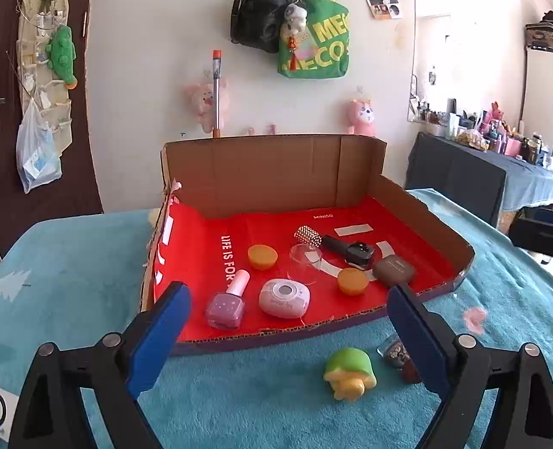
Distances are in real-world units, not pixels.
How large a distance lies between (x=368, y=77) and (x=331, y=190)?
1053mm

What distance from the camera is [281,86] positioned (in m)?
1.12

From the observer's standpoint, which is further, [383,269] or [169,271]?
[383,269]

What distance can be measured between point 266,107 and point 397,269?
108.2cm

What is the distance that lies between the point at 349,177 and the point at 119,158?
1.22 m

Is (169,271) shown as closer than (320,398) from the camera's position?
No

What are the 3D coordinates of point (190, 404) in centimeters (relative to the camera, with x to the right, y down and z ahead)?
(-7.3, 15.1, 17.4)

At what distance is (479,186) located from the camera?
926mm

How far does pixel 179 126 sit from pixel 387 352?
4.101 ft

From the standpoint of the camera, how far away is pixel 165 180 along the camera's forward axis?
1.151ft

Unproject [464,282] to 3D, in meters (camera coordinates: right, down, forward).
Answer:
(0.264, 0.086, 0.297)

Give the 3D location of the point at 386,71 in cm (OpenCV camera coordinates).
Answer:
(57.9, -81.2, 113.9)

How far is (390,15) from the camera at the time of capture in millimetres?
971

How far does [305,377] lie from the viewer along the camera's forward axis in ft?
0.67

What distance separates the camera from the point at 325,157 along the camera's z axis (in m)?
0.43

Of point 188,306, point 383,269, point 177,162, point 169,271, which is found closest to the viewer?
point 188,306

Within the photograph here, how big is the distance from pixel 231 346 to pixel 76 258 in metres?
0.30

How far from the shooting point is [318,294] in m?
0.29

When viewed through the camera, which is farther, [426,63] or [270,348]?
[426,63]

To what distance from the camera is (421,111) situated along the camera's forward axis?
1280mm

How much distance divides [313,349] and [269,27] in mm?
1089

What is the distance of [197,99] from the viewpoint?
3.364 ft

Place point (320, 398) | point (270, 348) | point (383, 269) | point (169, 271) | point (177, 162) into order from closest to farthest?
point (320, 398), point (270, 348), point (169, 271), point (383, 269), point (177, 162)
